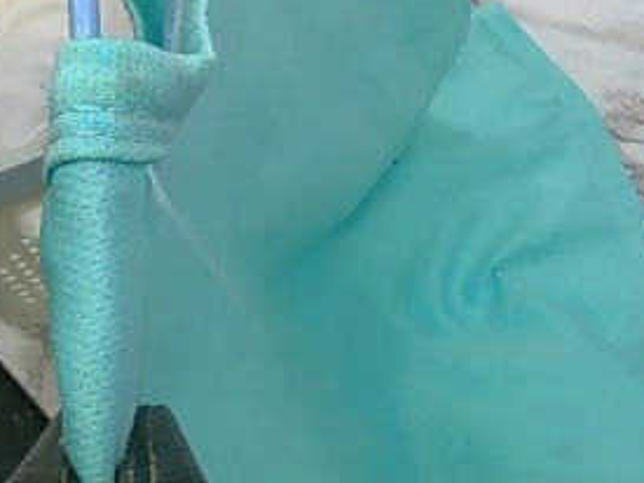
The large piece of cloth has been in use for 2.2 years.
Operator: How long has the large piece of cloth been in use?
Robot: 2.2 years
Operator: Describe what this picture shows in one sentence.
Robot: A close-up of teal fabric, with a thick stitched edge hanging near a blue rod on the left and pale surfaces in the background.
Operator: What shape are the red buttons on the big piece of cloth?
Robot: No red buttons are visible on the cloth.
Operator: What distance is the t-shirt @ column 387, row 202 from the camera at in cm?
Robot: around 51.8 centimeters
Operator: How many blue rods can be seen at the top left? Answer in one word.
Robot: One
